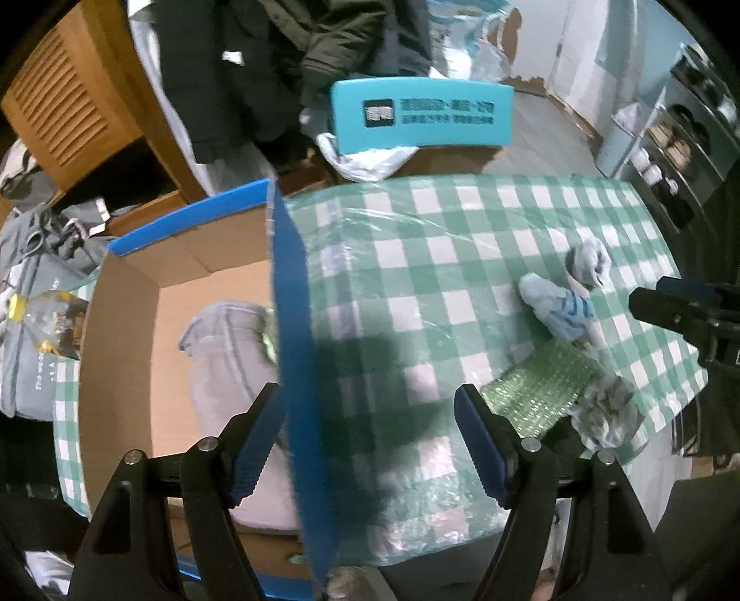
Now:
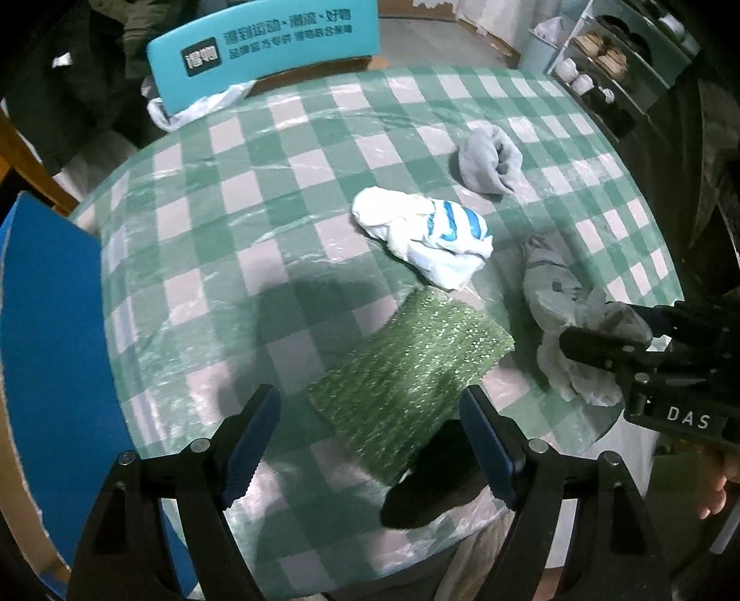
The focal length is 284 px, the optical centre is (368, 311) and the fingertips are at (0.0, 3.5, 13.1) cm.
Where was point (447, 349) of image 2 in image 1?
[567, 372]
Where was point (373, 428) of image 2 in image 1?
[526, 413]
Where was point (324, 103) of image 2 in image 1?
[493, 197]
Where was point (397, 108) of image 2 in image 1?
[537, 211]
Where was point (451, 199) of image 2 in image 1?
[569, 288]
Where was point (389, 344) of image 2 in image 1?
[535, 367]
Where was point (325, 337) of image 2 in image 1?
[496, 359]
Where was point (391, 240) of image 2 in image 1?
[539, 308]
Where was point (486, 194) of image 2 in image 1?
[585, 284]
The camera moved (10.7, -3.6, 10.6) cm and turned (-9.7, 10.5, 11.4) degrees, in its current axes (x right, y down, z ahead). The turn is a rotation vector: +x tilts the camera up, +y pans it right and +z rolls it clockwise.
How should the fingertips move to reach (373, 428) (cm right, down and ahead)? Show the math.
Match in image 1: (526, 413)
Lens distortion: too large to triangulate
Estimated depth ≈ 13.8 cm
Right of the camera ≈ 0.2 cm
Down from the camera ≈ 6.1 cm
Offset = (right, down, depth) - fingertips = (0.2, 6.1, 13.8) - (0.0, 3.5, 13.1) = (0.2, 2.6, 0.7) cm
Would closing now pinch that exact spot? no
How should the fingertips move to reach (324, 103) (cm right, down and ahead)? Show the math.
Match in image 1: (493, 197)
Lens distortion: too large to triangulate
Estimated depth ≈ 20.8 cm
Right of the camera ≈ -4.0 cm
Down from the camera ≈ -19.2 cm
Offset = (right, down, depth) - fingertips = (-4.0, -19.2, 20.8) - (0.0, 3.5, 13.1) = (-4.0, -22.7, 7.7) cm
Would closing now pinch that exact spot? no
